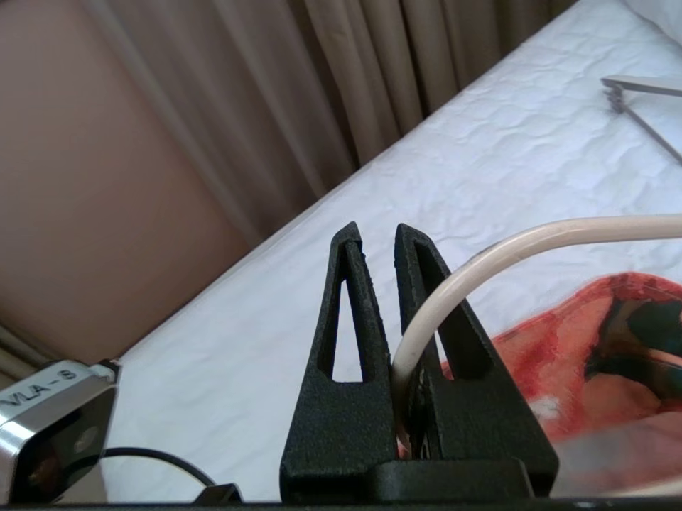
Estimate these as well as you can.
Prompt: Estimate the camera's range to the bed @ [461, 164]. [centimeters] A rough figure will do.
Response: Approx. 83 centimeters

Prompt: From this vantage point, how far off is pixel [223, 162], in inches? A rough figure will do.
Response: Approx. 59 inches

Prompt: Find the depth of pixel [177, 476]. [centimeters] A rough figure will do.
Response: Approx. 60 centimeters

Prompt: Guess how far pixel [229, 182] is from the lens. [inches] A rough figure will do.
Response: Approx. 60 inches

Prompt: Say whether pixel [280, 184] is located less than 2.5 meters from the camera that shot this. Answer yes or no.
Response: Yes

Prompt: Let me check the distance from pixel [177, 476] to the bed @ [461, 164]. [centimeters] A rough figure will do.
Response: Approx. 67 centimeters

